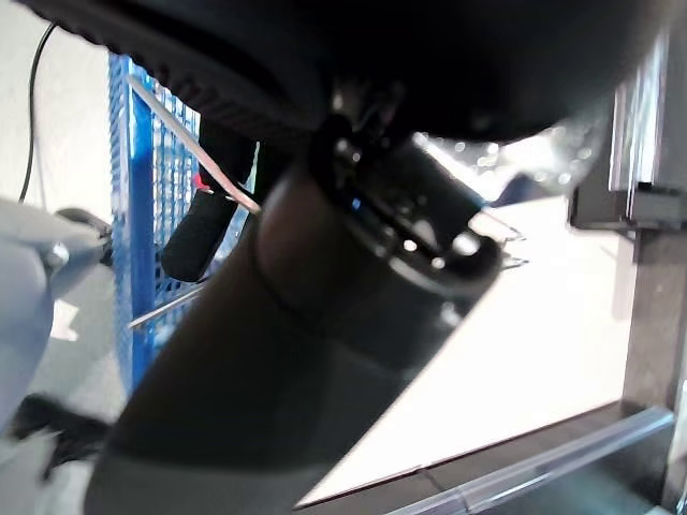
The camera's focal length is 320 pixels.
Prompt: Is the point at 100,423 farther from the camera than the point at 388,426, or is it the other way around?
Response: the point at 388,426

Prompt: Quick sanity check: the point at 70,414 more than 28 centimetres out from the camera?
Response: yes

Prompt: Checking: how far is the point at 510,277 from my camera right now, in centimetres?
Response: 75.8 centimetres

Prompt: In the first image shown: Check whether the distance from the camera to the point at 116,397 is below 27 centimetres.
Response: no

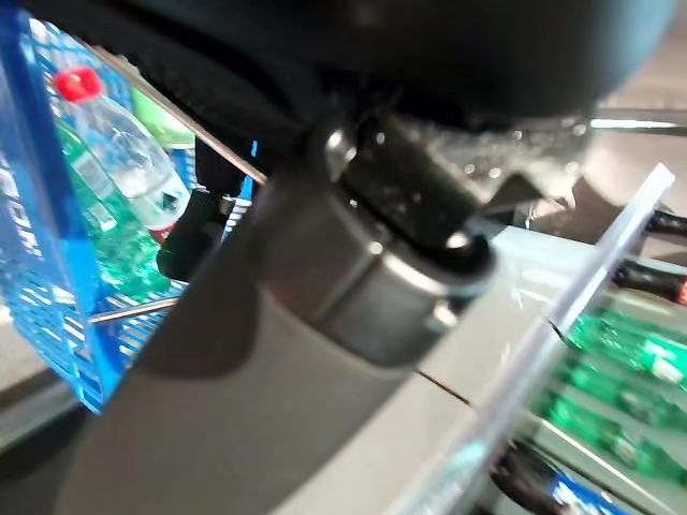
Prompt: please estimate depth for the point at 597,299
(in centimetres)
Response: 49.7 centimetres

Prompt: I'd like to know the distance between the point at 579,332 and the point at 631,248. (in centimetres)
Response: 21.6 centimetres

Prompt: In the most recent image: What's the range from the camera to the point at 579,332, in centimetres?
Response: 48.1 centimetres

